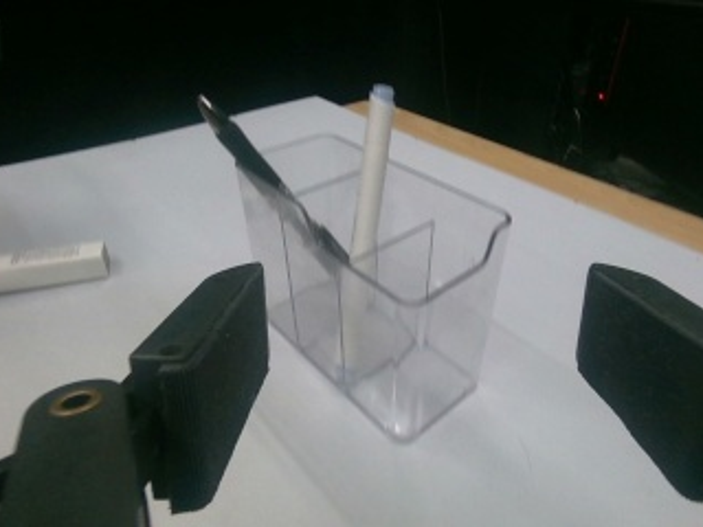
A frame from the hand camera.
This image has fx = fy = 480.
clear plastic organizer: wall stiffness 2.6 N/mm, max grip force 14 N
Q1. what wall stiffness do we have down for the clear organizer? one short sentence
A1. The clear organizer's wall stiffness is 2.6 N/mm.

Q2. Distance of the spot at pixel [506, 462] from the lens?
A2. Looks like 0.214m.

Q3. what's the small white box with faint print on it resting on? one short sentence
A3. It's resting on the white tabletop.

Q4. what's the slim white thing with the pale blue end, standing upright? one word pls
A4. Marker

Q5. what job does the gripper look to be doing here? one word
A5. Grasping

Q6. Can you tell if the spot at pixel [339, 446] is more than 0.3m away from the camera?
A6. No

